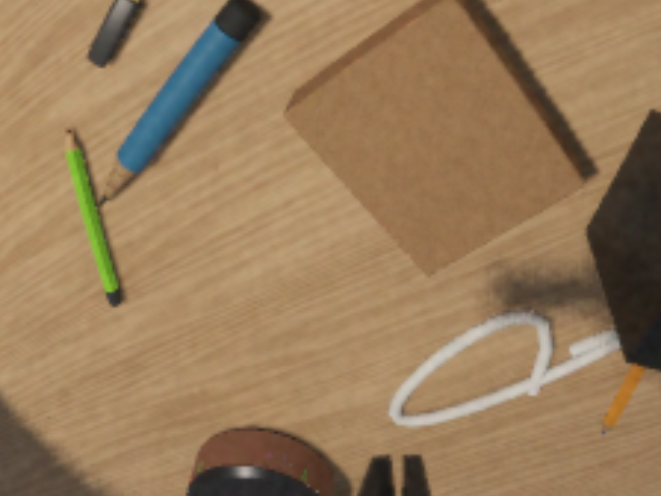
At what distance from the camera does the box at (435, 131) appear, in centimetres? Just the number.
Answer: 25
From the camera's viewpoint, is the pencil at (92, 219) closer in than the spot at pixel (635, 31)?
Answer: no
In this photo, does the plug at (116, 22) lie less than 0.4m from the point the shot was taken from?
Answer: yes
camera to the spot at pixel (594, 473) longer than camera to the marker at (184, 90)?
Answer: yes
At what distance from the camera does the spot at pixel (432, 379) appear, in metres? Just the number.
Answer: 0.35
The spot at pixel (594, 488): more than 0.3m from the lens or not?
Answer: yes
